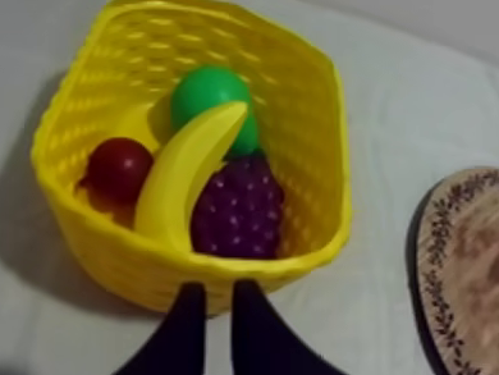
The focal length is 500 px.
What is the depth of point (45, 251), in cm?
34.3
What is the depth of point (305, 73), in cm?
38.4
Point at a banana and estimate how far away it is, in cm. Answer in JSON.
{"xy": [186, 173], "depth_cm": 33.1}
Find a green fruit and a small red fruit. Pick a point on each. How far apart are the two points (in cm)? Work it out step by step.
Green fruit: pixel (207, 96), depth ≈ 38.0 cm
Small red fruit: pixel (119, 167), depth ≈ 34.6 cm
Difference in the image plane ≈ 8.2 cm
Depth difference = 38.0 − 34.6 = 3.4 cm
Straight-line distance = √(difference in the image plane² + depth difference²) = √(8.2² + 3.4²) = 8.9 cm
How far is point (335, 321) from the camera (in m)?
0.355
